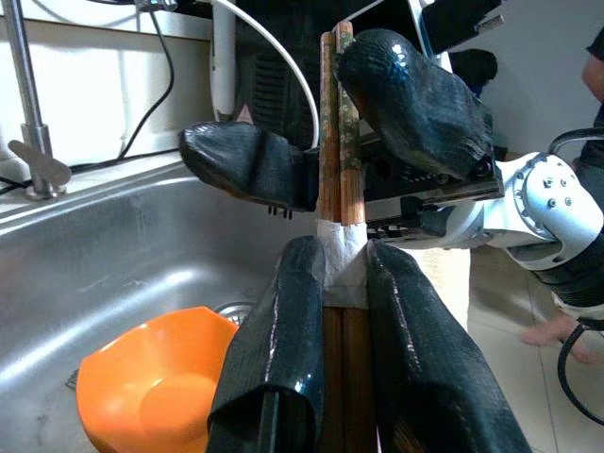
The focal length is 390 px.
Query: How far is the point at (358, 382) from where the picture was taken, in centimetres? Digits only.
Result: 8.0
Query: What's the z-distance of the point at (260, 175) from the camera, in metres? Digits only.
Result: 0.134
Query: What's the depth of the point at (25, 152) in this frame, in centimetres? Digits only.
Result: 41.1
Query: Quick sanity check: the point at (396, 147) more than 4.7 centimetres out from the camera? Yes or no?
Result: Yes.
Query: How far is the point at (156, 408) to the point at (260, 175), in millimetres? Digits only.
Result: 397
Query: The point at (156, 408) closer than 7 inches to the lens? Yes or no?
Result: No.
